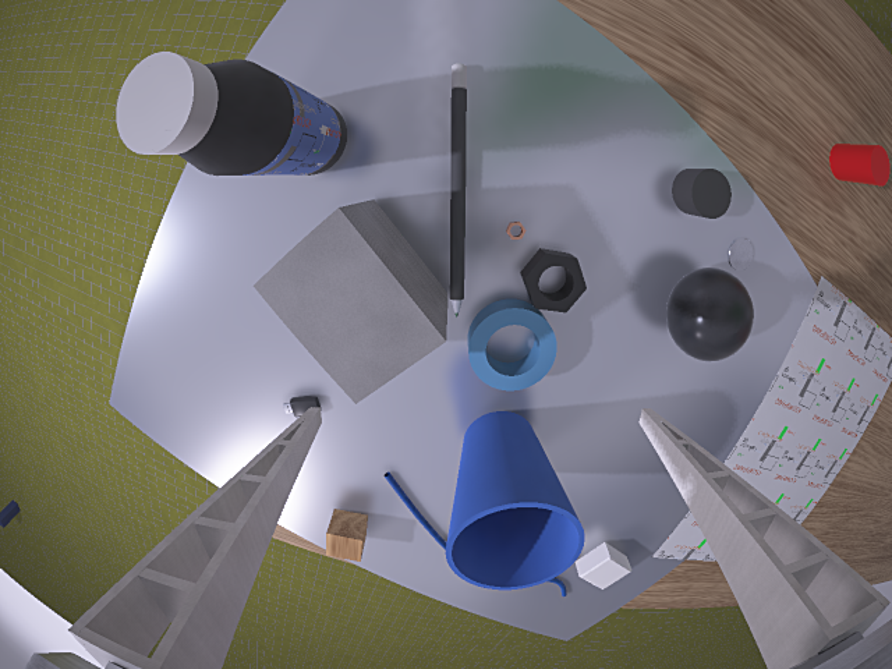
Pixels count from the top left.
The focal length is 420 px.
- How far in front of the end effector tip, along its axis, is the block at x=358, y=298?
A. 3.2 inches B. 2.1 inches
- B. 2.1 inches
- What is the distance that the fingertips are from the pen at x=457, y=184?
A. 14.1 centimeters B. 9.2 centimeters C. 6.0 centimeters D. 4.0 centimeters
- A. 14.1 centimeters
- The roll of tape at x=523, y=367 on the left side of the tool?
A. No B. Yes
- A. No
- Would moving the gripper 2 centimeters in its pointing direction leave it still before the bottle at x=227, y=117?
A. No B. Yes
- A. No
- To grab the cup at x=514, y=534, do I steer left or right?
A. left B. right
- B. right
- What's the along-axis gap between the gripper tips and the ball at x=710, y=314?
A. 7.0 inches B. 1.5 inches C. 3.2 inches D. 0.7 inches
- C. 3.2 inches
